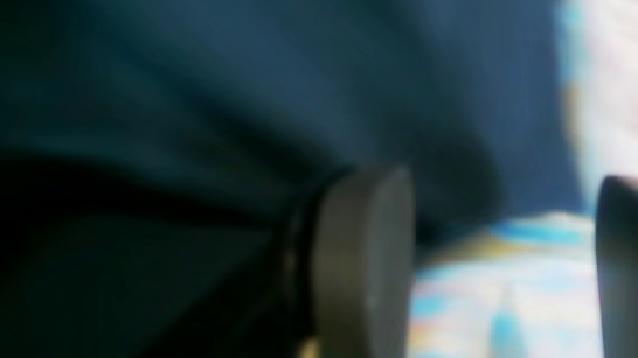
**How far away from the viewer does the spot at (518, 27) sit?
(A) 13.0 inches (B) 7.2 inches**
B

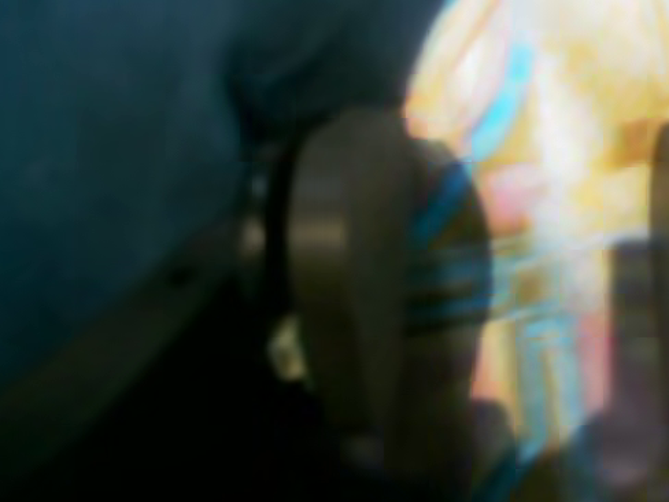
**How far away from the viewer does the spot at (84, 206) sit?
(A) 10.3 inches (B) 5.4 inches**
B

